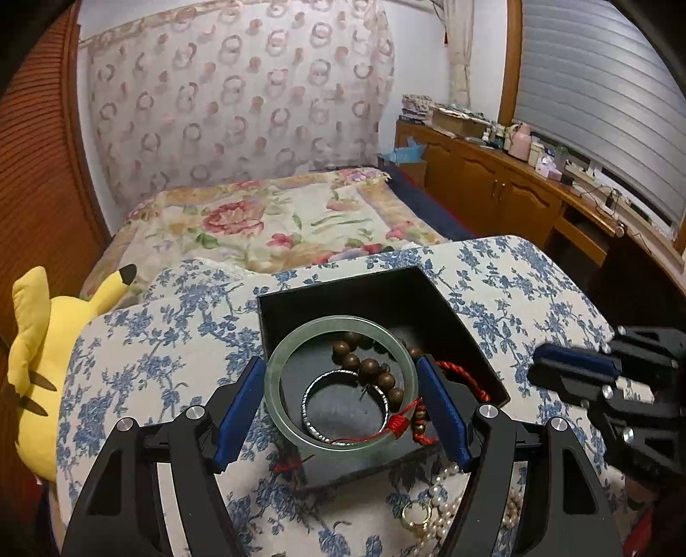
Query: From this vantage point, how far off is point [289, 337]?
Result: It's 13.0 cm away.
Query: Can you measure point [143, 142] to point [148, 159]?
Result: approx 14.7 cm
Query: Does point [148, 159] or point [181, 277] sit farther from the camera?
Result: I think point [148, 159].
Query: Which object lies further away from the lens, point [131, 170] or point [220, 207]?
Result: The farther one is point [131, 170].
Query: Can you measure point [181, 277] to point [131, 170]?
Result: Around 162.1 cm.
